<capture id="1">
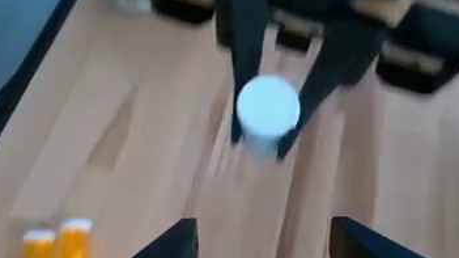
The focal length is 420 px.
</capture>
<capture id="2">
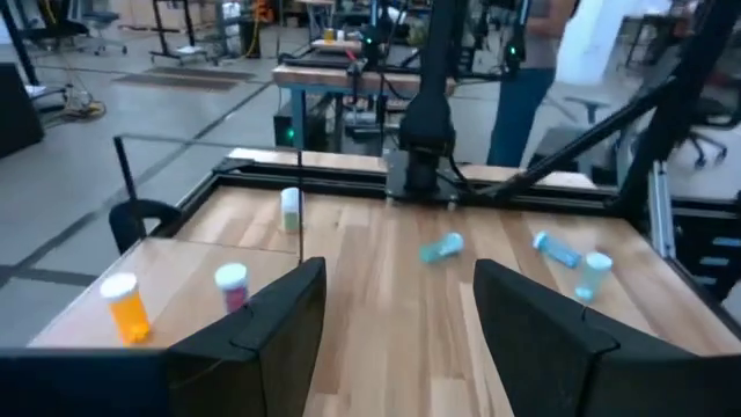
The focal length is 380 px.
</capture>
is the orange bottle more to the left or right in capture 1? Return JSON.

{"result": "left"}

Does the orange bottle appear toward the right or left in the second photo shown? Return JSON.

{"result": "left"}

